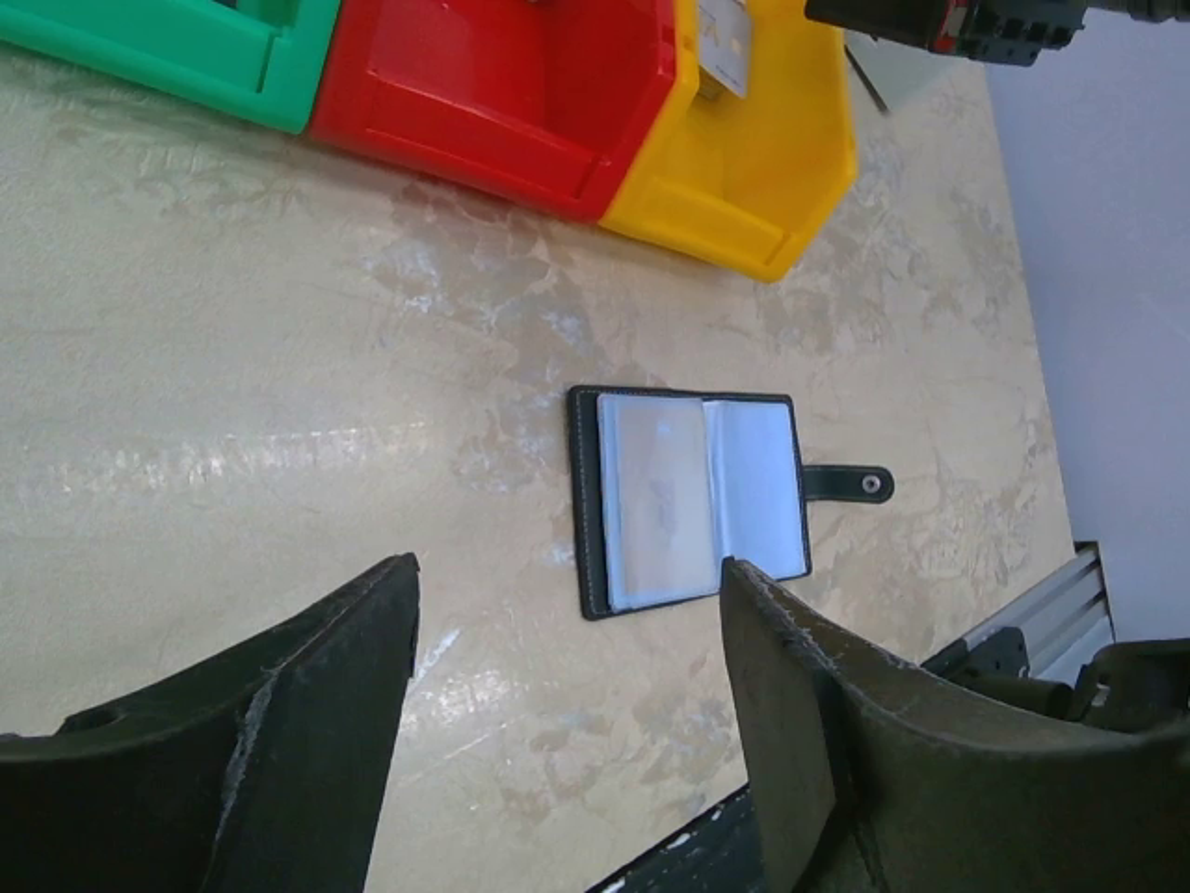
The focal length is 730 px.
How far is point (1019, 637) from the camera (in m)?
0.551
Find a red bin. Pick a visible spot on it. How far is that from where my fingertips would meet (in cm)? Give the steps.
Where the fingertips would meet: at (566, 572), depth ~ 14.8 cm
Red bin: at (523, 101), depth ~ 32.4 cm
Ahead = object depth - fingertip depth = 32.4 - 14.8 = 17.6 cm
Right of the fingertips ~ -2.9 cm
Down from the fingertips ~ -18.2 cm
Straight-line distance = sqrt(ahead**2 + right**2 + down**2) = sqrt(17.6**2 + (-2.9)**2 + (-18.2)**2) = 25.5 cm
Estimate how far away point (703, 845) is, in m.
0.342
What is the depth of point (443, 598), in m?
0.278
